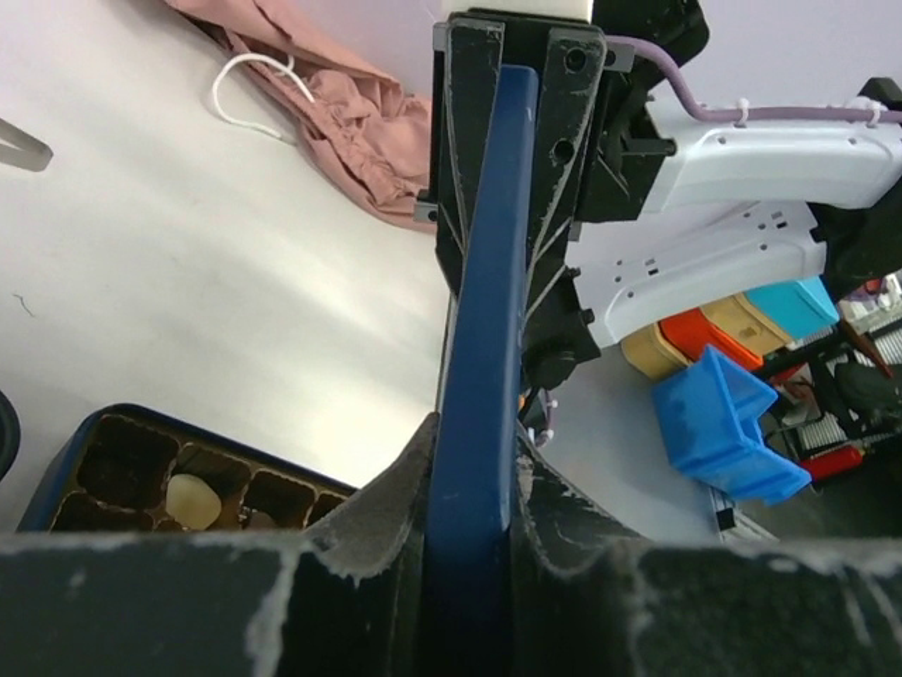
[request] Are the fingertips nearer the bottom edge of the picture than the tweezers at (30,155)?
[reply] Yes.
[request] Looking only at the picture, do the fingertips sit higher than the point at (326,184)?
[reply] No.
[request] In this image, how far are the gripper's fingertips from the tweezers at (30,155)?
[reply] 41.6 cm.
